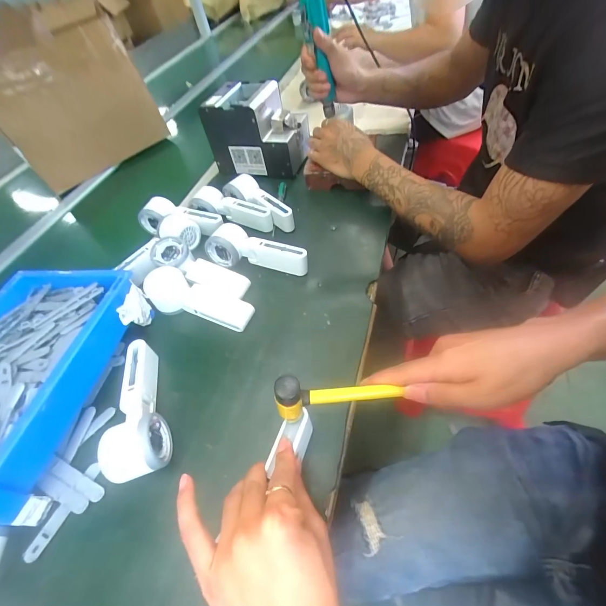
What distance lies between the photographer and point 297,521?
9.26 inches

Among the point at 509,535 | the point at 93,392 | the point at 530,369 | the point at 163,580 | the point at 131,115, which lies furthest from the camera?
the point at 131,115

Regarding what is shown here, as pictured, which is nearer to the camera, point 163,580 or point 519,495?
point 163,580

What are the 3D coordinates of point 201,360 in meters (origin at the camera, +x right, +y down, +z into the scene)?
(-0.139, 0.078, 0.443)

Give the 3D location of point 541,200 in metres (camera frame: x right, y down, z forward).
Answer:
(0.280, -0.120, 0.382)

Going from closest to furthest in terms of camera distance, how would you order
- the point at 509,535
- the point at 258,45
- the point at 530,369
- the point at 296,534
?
1. the point at 296,534
2. the point at 530,369
3. the point at 509,535
4. the point at 258,45

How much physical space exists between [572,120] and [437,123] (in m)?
0.974

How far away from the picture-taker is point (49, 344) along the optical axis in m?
0.407

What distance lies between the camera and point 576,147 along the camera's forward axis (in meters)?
0.338

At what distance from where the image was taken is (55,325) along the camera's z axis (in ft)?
1.409

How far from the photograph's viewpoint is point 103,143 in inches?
33.35

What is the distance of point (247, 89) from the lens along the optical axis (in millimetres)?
682

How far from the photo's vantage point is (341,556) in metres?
0.377

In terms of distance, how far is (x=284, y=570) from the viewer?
0.701 ft

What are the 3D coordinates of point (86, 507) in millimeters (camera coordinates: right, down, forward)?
(-229, 217, 344)

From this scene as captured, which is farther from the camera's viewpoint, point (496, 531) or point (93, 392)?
point (93, 392)

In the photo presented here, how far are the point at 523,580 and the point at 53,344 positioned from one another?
0.610 metres

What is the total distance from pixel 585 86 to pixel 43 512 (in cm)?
69.8

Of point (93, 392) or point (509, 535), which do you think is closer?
point (509, 535)

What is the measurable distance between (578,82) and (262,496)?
0.475m

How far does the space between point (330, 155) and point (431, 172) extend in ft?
2.829

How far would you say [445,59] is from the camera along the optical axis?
0.677 metres

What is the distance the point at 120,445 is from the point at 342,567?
11.21 inches
